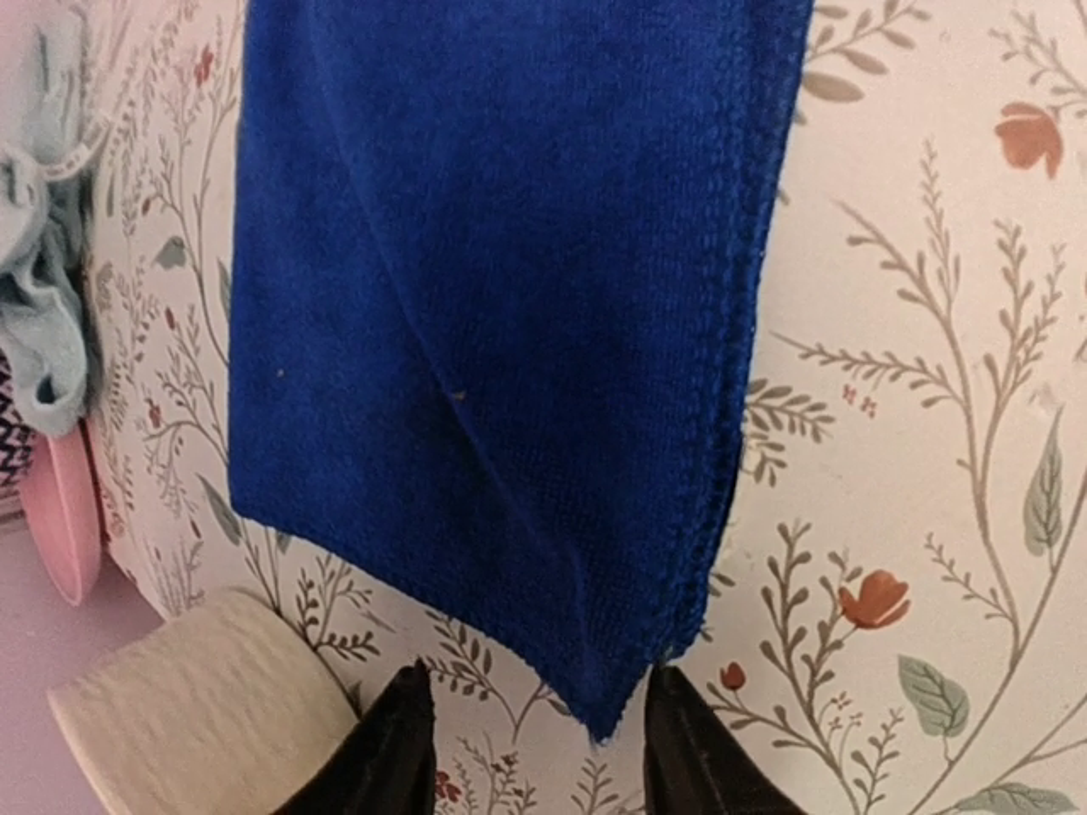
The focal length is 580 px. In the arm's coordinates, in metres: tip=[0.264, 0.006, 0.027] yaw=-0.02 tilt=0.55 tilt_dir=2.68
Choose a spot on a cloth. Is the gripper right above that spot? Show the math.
Cloth: at (506, 202)
Spot straight below the gripper: (581, 644)
Error right in the image ~ -0.018 m
Error up in the image ~ 0.085 m
Image right, in the arm's axes = (cos(yaw), sin(yaw)) = (cos(-0.02), sin(-0.02)) = (1.000, -0.020)
Image up, in the arm's axes = (-sin(yaw), cos(yaw)) = (0.020, 1.000)
Move = error right * image right + error up * image up = -0.018 * (1.000, -0.020) + 0.085 * (0.020, 1.000) = (-0.016, 0.085) m
New position = tip + move = (0.264, 0.006) + (-0.016, 0.085) = (0.248, 0.091) m
Distance to move = sqrt((-0.016)**2 + 0.085**2) = 0.086 m
Lined up (within 0.02 m)? 0.086 >= 0.02, so no
